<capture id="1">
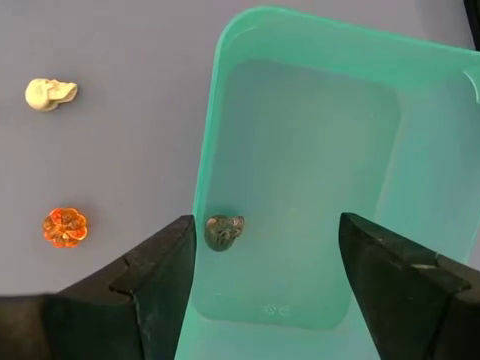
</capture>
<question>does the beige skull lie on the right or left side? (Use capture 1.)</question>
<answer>left</answer>
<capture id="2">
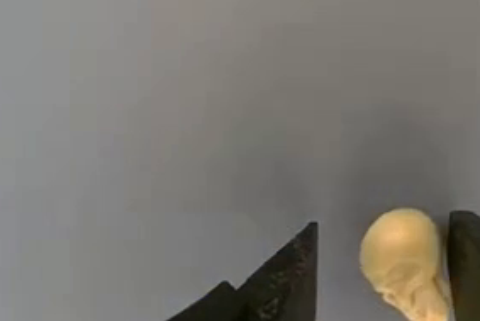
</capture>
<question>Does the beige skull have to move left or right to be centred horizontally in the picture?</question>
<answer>left</answer>
